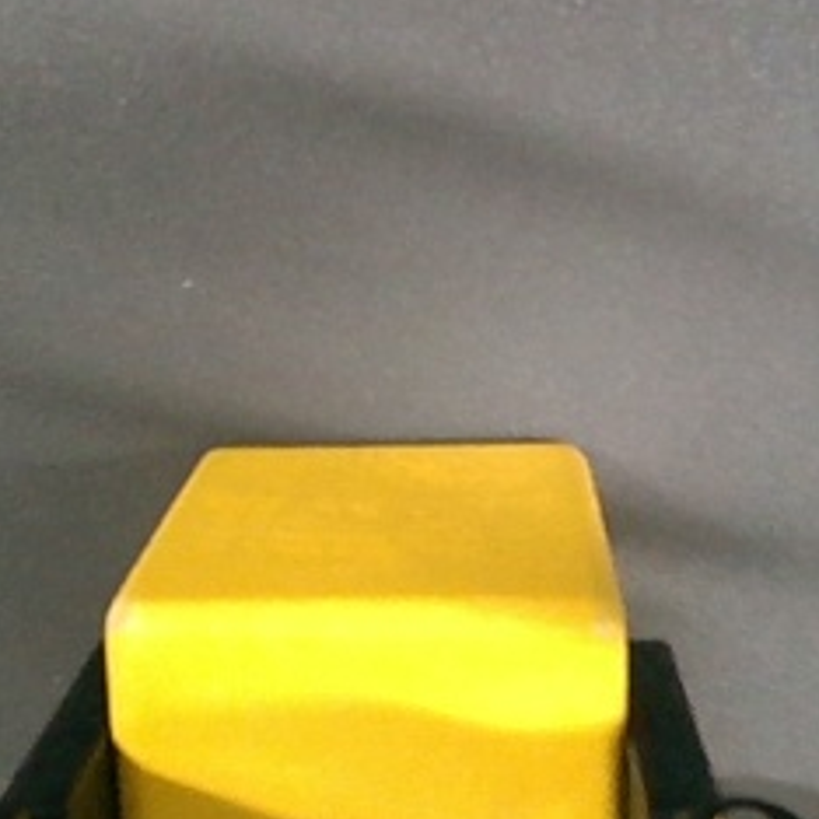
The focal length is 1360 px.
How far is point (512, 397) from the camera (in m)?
0.176
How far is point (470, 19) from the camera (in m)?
0.168
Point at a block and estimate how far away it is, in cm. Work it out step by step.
Pixel: (365, 635)
Edges: (117, 752), (624, 752)
Size in pixels = 624 - 117 = 507 px
Physical size ≈ 4.9 cm
Distance = focal length * physical size / size in pixels = 1360 * 4.9 / 507 = 13.1 cm
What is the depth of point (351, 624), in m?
0.129
